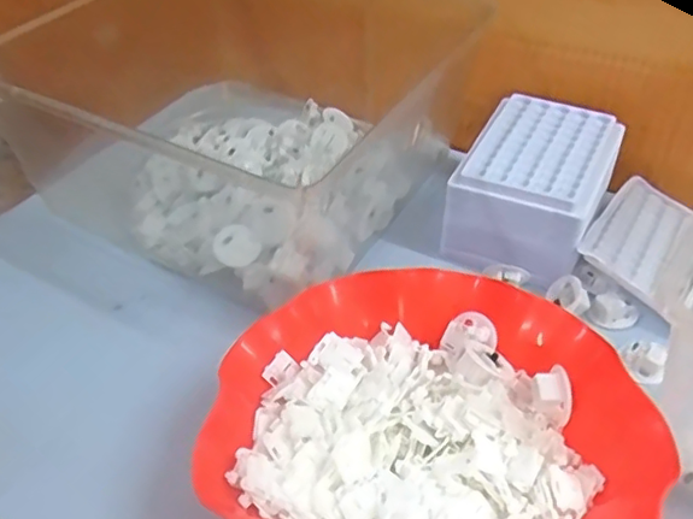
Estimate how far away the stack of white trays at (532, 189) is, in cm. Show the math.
Edges: (538, 97), (481, 268)
Real span ≈ 14.0 cm
Span in pixels = √((538 - 481)² + (268 - 97)²) = 180 px
Focal length ≈ 680 px
Distance from the camera = focal length · real span / span in pixels = 680 · 14.0 / 180 = 52.9 cm
